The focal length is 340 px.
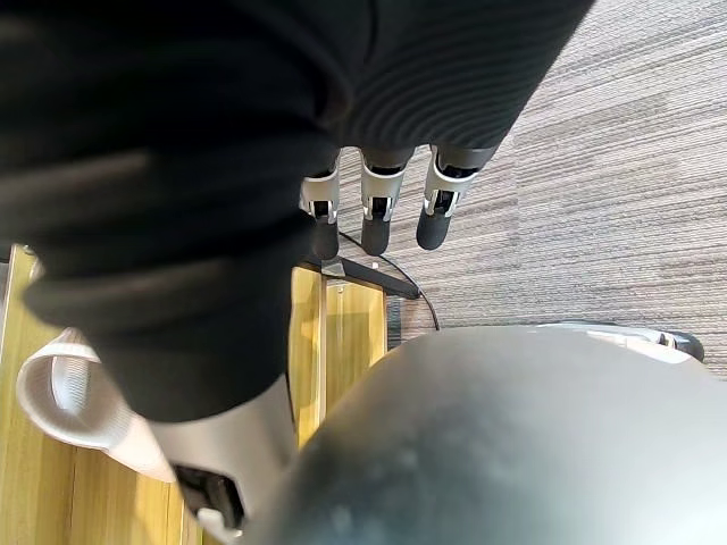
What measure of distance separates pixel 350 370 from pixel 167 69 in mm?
519

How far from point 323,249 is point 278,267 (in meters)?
0.116

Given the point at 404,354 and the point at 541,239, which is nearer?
the point at 404,354

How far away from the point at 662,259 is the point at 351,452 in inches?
21.55

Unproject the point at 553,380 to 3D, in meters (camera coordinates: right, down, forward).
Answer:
(0.056, 0.026, 0.095)

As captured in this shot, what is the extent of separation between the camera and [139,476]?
0.304m

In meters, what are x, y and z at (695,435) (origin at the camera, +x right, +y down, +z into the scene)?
(0.093, 0.040, 0.090)

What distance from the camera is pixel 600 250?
0.477 metres

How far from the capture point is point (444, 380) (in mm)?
95

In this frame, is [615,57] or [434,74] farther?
[615,57]

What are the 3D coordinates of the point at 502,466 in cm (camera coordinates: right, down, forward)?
(3.1, 3.8, 7.2)

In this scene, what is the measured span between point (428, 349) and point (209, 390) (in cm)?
7.5

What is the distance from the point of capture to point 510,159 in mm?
558

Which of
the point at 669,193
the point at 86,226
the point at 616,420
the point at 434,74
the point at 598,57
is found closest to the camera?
the point at 86,226

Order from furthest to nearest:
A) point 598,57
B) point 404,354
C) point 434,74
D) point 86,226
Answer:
point 598,57 → point 404,354 → point 434,74 → point 86,226

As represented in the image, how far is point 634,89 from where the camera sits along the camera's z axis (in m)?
0.477

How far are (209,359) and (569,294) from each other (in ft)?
1.808

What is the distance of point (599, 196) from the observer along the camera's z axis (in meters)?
0.485

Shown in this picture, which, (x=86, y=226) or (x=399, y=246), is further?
(x=399, y=246)

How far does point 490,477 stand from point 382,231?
0.401 feet

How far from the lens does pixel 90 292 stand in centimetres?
4.4

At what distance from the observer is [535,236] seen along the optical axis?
1.719 feet

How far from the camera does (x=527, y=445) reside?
0.251 feet
